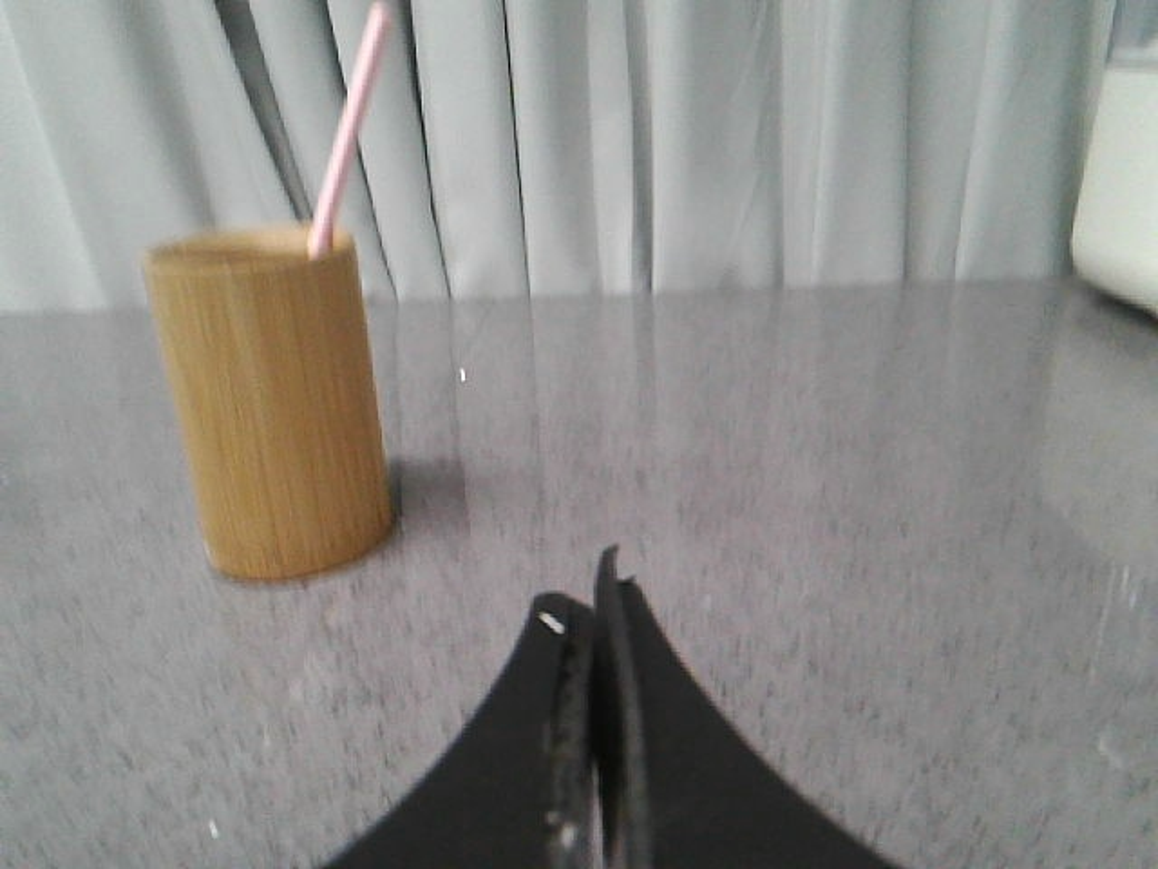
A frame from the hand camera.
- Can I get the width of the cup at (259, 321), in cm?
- 7.6 centimetres
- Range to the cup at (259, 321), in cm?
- 33.2 centimetres
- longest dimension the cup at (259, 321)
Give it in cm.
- 15.1 centimetres
